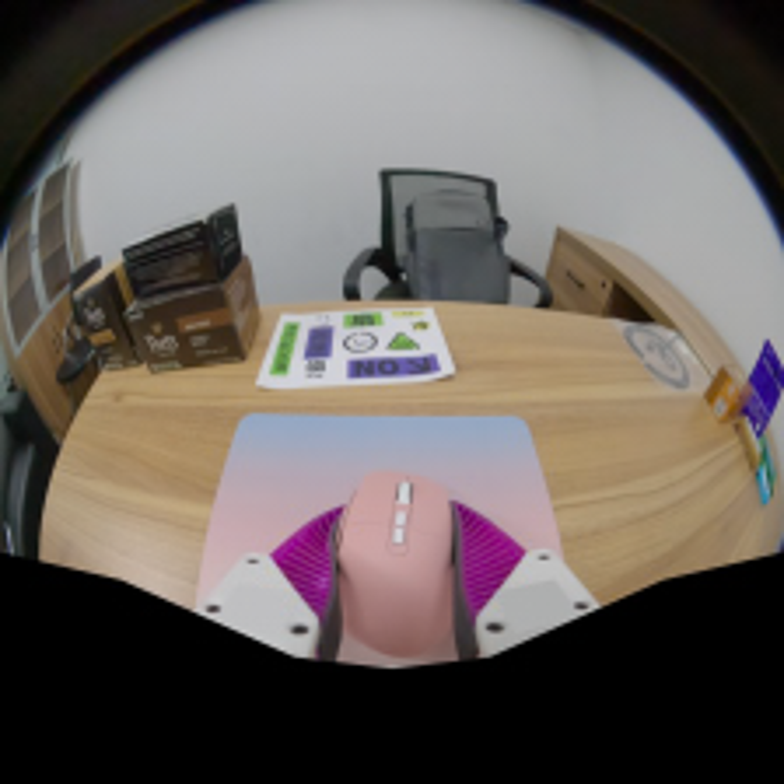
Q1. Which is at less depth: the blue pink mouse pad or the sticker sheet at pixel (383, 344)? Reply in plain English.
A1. The blue pink mouse pad and the sticker sheet at pixel (383, 344) differ in depth, and the closer of them is the blue pink mouse pad.

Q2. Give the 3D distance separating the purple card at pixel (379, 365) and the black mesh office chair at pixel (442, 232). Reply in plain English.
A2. Taking depth into account, the purple card at pixel (379, 365) and the black mesh office chair at pixel (442, 232) are 0.744 m apart.

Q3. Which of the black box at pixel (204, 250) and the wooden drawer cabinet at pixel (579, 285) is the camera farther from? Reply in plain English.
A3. Depth comparison of the black box at pixel (204, 250) and the wooden drawer cabinet at pixel (579, 285): the farther is the wooden drawer cabinet.

